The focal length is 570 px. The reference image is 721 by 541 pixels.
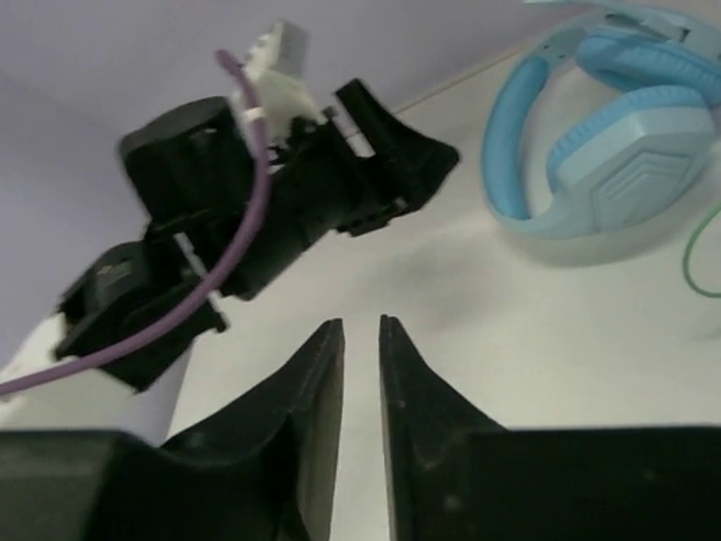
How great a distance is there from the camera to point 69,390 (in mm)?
328

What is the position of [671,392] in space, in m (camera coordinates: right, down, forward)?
(0.197, 0.077, 0.353)

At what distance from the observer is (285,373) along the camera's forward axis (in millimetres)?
105

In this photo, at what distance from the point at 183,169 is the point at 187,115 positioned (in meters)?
0.03

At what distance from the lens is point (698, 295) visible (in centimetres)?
36.2

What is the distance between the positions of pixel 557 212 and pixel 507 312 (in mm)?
108

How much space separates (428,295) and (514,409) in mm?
155

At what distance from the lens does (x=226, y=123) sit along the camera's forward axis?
0.31 m

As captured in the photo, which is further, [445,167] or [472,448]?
[445,167]

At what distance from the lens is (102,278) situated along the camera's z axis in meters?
0.34

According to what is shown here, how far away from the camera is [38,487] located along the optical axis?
3.3 cm

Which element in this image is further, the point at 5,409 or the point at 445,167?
the point at 445,167

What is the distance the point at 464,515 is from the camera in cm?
3.1

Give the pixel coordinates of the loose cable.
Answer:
[687, 256]

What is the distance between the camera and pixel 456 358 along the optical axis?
497mm

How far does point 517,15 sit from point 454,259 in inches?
10.77

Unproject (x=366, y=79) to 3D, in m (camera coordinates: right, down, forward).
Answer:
(0.008, -0.245, 0.723)

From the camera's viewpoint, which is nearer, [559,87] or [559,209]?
[559,209]
